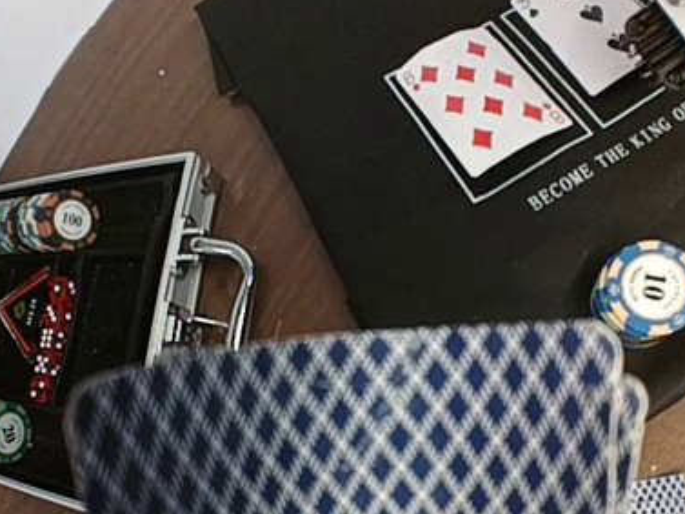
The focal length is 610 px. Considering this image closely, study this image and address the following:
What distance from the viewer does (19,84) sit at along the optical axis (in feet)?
1.539

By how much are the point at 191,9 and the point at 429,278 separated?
303 millimetres

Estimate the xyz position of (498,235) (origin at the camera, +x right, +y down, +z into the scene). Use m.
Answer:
(0.073, -0.011, 0.278)

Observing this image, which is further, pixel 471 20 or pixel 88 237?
pixel 88 237

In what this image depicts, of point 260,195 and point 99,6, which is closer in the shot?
point 260,195

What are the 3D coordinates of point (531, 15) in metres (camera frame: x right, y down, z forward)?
(0.103, -0.138, 0.315)

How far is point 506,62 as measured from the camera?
1.013 ft

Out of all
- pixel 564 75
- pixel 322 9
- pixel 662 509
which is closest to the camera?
pixel 662 509

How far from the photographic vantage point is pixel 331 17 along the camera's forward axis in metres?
0.364

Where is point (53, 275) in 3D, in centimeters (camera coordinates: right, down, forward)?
(-19.2, 0.8, 37.6)

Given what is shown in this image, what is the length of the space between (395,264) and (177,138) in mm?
190

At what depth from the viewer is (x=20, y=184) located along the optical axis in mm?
400

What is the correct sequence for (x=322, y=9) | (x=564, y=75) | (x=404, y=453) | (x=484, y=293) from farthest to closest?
1. (x=322, y=9)
2. (x=564, y=75)
3. (x=484, y=293)
4. (x=404, y=453)

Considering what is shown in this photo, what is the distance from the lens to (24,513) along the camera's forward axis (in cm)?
34.6

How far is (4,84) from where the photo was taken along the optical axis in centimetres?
45.7

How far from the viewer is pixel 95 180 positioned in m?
0.372

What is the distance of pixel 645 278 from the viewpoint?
22.4 cm

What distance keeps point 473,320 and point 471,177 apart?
7.2cm

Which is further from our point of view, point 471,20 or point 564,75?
point 471,20

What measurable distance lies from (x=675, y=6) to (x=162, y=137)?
321 mm

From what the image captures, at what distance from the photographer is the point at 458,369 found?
4.8 cm

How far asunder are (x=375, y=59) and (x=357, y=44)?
18 millimetres

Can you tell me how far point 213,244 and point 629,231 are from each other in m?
0.209
